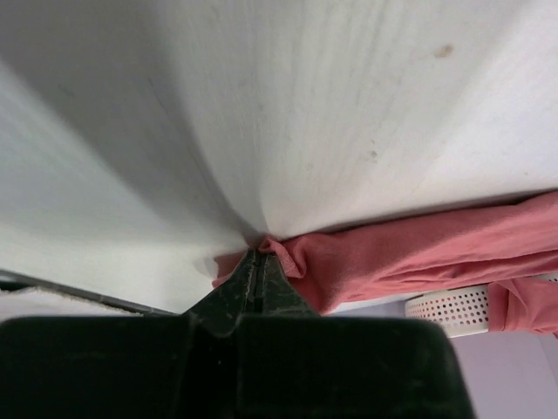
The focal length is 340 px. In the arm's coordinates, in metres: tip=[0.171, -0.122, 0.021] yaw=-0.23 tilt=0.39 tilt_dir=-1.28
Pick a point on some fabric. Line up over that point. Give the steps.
Fabric: pixel (464, 248)
Going straight down, the gripper lands at: (258, 240)
Offset right in the picture: about 0.095 m
Offset up in the picture: about -0.013 m
Picture right, in the arm's axes = (cos(yaw), sin(yaw)) = (cos(-0.23), sin(-0.23)) = (0.974, -0.228)
Picture up, in the arm's axes = (-sin(yaw), cos(yaw)) = (0.228, 0.974)
Move = offset right * picture right + offset up * picture up = 0.095 * (0.974, -0.228) + (-0.013) * (0.228, 0.974) = (0.090, -0.034) m
Goal = tip + move = (0.171, -0.122) + (0.090, -0.034) = (0.261, -0.156) m
Length of the move = sqrt(0.090^2 + (-0.034)^2) = 0.096 m
Lined up to begin with (within 0.02 m)? 0.096 >= 0.02, so no
